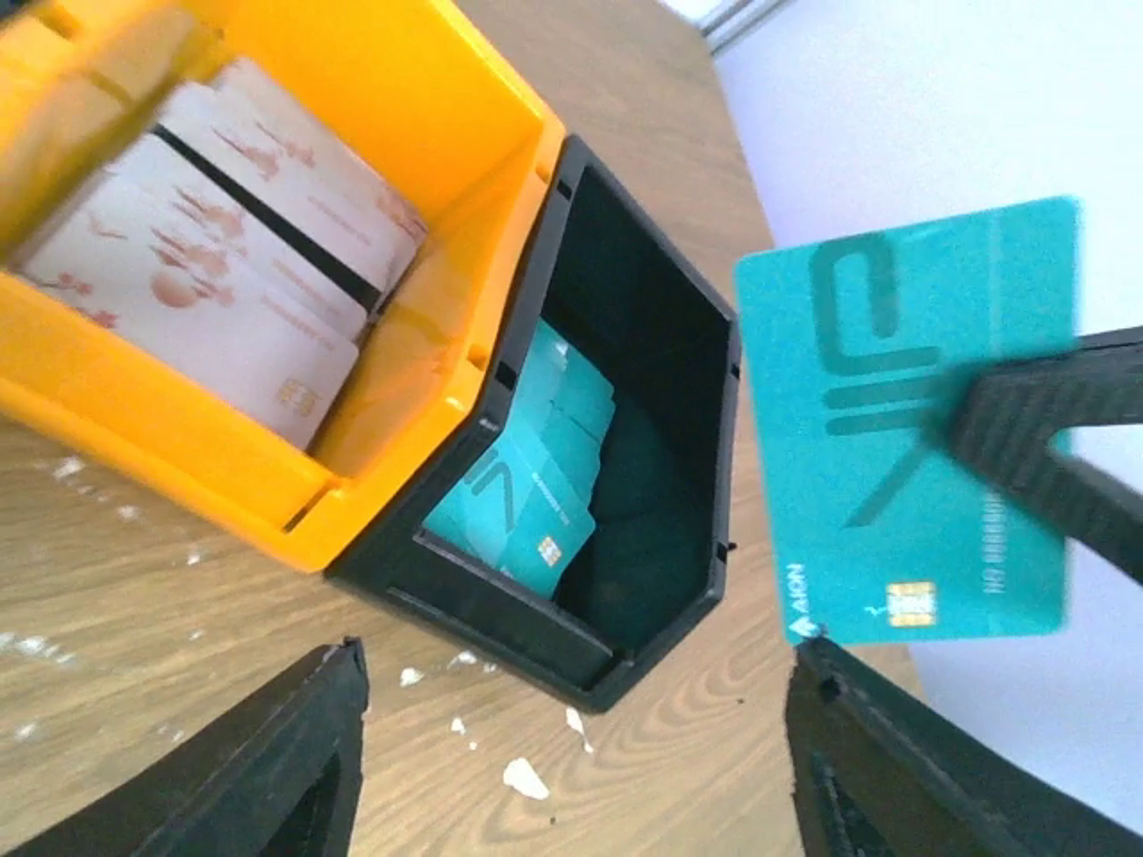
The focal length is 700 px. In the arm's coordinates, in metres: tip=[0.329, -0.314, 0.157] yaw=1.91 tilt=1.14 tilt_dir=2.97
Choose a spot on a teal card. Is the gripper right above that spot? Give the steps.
Teal card: pixel (867, 329)
Going straight down, the gripper lands at: (185, 740)
Offset right in the picture ≈ 0.034 m
Offset up in the picture ≈ 0.057 m
Picture right, in the arm's axes = (cos(yaw), sin(yaw)) = (cos(1.91), sin(1.91)) = (-0.333, 0.943)
Picture up, in the arm's axes = (-sin(yaw), cos(yaw)) = (-0.943, -0.333)
Move = offset right × picture right + offset up × picture up = 0.034 × (-0.333, 0.943) + 0.057 × (-0.943, -0.333) = (-0.065, 0.013) m
New position = tip + move = (0.329, -0.314) + (-0.065, 0.013) = (0.264, -0.301) m
Distance to move = √((-0.065)² + 0.013²) = 0.066 m
Lined up (within 0.02 m)? 0.066 ≥ 0.02, so no
